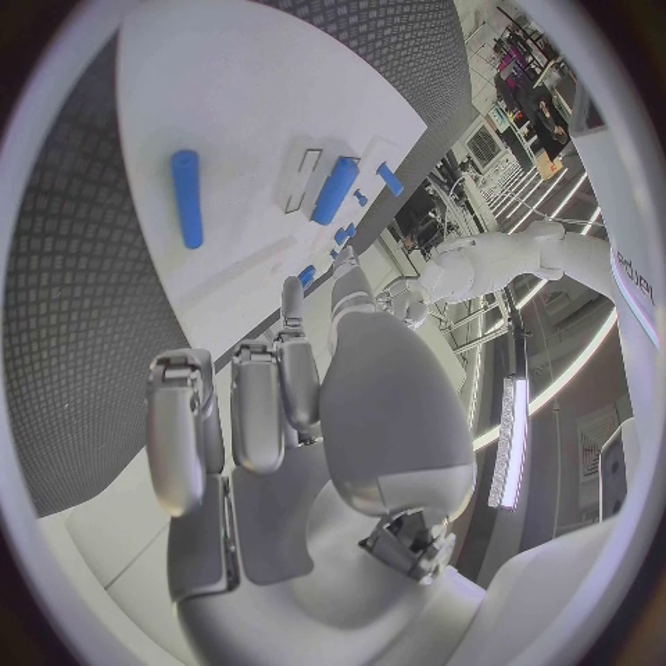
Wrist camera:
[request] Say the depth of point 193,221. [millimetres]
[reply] 84 millimeters
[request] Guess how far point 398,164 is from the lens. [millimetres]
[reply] 269 millimeters
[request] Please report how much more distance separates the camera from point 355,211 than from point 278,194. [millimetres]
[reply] 167 millimeters
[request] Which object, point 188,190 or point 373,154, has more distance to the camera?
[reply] point 373,154
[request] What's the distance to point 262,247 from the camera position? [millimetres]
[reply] 193 millimeters
